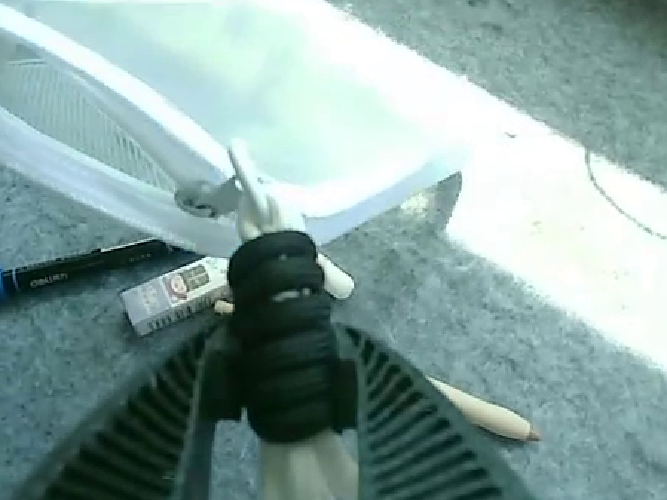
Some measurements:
| the blue pen at <25, 284> to the spot at <86, 174> dist | 0.13 m |
| the small white eraser at <183, 293> depth value | 0.28 m |
| farther object (the blue pen at <25, 284> | the spot at <171, 386>) | the blue pen at <25, 284> |
| more distant of the spot at <66, 267> / the spot at <431, 195> | the spot at <431, 195> |
| the spot at <91, 304> depth (from camera) | 0.29 m |
| the spot at <505, 110> to the small white eraser at <183, 293> dist | 0.19 m |
| the spot at <91, 304> → the spot at <171, 386> length | 0.20 m |
| the spot at <86, 174> distance from viewpoint | 0.17 m |
